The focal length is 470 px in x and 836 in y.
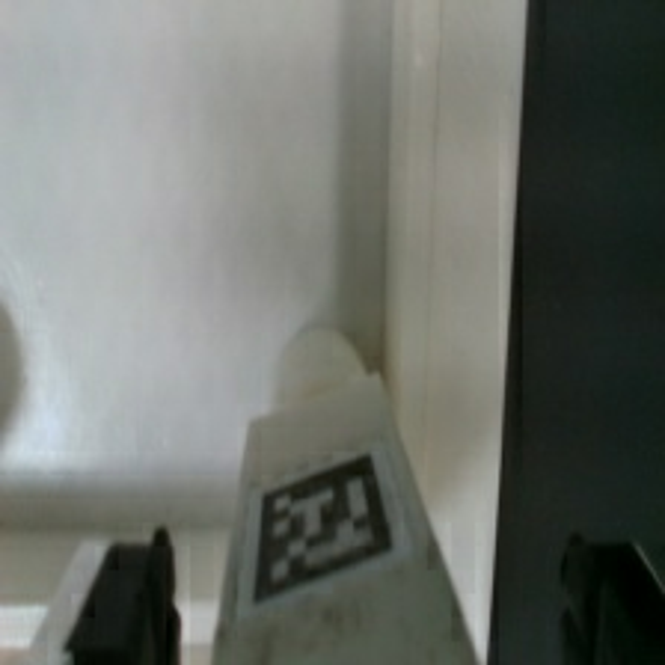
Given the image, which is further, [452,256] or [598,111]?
[598,111]

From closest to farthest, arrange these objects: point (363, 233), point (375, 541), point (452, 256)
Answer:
point (375, 541) → point (452, 256) → point (363, 233)

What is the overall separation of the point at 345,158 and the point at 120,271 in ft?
0.22

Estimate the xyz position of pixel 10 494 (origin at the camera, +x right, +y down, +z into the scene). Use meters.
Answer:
(-0.096, 0.028, 0.138)

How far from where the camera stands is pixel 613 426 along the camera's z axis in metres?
0.15

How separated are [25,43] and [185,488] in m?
0.08

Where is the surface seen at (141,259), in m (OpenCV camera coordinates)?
(-0.057, -0.011, 0.136)

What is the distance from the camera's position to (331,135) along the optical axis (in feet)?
0.45

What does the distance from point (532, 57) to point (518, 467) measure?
0.237 feet

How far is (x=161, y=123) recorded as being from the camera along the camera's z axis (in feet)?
0.43

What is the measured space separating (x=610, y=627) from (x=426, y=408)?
54 millimetres

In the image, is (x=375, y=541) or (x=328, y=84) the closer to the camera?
(x=375, y=541)

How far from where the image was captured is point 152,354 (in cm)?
13.9

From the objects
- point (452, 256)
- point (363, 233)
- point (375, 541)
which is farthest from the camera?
point (363, 233)

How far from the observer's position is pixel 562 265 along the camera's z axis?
0.15m

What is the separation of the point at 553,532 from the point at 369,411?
3.63 inches

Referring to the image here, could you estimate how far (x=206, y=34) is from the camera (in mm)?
131

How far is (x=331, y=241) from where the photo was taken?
140 mm

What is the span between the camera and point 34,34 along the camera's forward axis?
0.417ft

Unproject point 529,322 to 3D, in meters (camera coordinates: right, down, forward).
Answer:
(0.061, -0.001, 0.149)

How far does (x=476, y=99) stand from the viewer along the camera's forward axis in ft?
0.37

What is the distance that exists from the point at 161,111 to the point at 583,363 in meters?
0.14

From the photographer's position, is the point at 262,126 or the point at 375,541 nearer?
the point at 375,541
